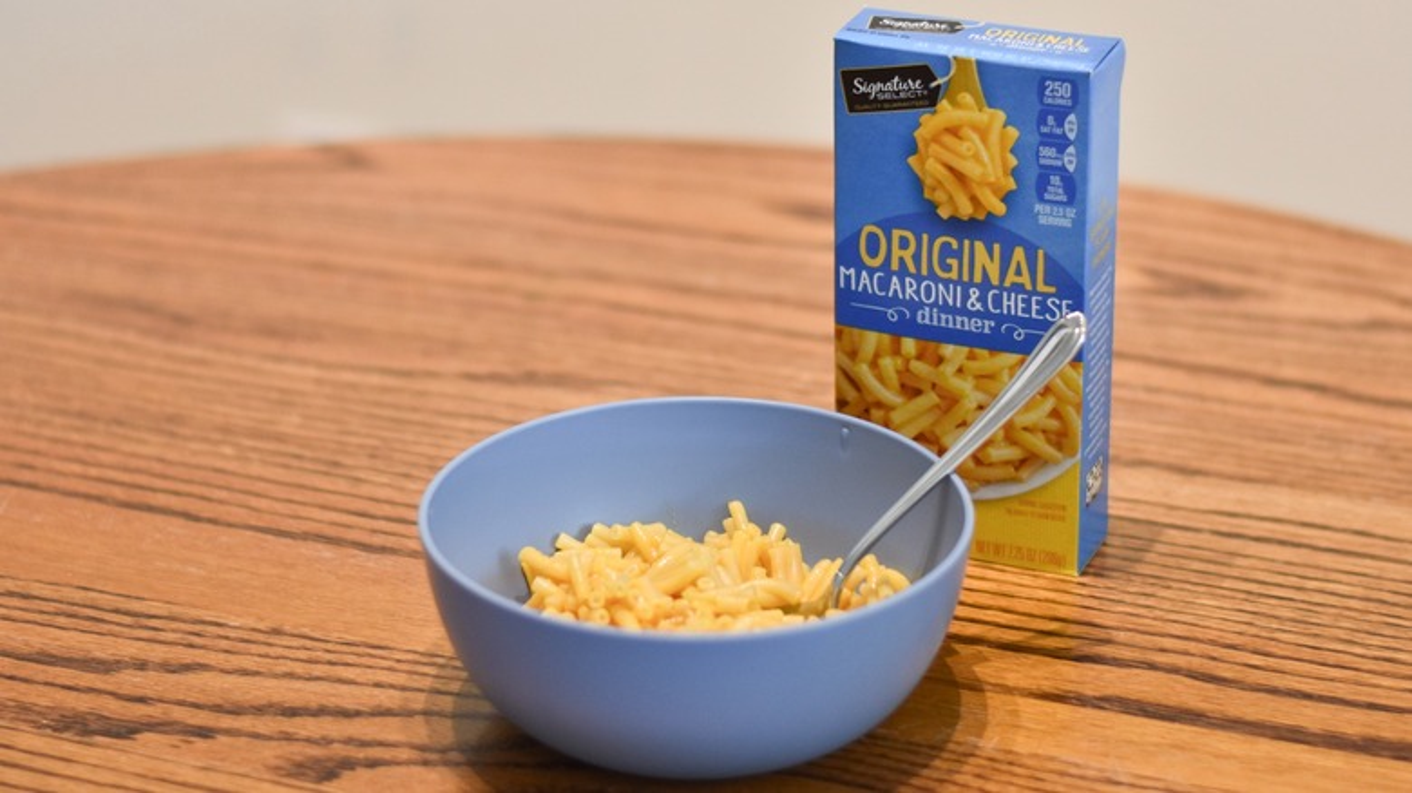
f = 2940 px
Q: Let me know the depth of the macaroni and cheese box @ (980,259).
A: 96.6 cm.
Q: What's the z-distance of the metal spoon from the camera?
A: 92.3 cm.
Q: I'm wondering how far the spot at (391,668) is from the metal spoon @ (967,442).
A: 19.6 cm.
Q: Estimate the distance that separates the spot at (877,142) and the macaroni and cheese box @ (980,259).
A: 5.2 cm.
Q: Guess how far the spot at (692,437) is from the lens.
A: 98.4 cm.
